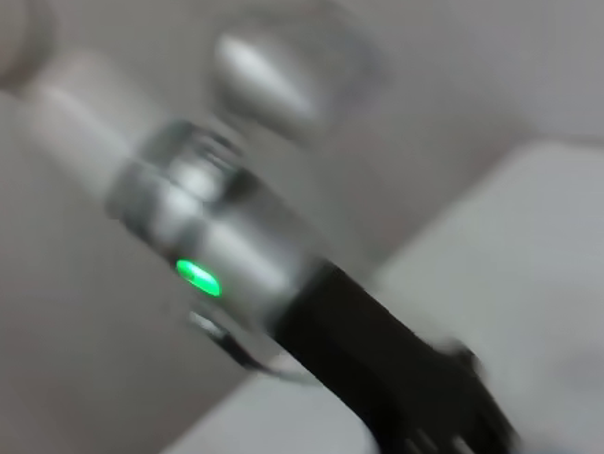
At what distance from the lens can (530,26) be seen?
31.81 inches

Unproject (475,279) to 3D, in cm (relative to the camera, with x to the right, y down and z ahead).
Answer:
(16.5, 4.9, 77.6)

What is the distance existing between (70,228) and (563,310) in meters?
0.663

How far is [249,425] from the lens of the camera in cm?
79.5

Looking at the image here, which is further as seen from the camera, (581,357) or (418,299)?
(418,299)

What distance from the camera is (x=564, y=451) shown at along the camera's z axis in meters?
0.521

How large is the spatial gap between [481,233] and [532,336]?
21.8cm

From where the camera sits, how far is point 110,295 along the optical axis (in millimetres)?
1119

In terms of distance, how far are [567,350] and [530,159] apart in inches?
14.71

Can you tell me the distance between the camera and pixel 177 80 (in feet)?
3.581

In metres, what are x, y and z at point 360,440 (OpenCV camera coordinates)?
(0.048, 0.173, 0.664)

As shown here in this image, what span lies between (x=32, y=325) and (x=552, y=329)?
0.721 metres

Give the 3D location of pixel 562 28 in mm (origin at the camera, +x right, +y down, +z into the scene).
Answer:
(242, -185, 773)

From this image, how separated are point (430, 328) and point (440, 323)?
1.1cm

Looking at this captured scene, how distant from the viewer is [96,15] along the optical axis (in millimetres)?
1029

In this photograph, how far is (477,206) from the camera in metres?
0.911

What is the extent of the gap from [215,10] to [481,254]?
498 mm

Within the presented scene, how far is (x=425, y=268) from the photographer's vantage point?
2.817 feet

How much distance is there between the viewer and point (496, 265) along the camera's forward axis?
776mm

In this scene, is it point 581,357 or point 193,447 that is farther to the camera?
point 193,447
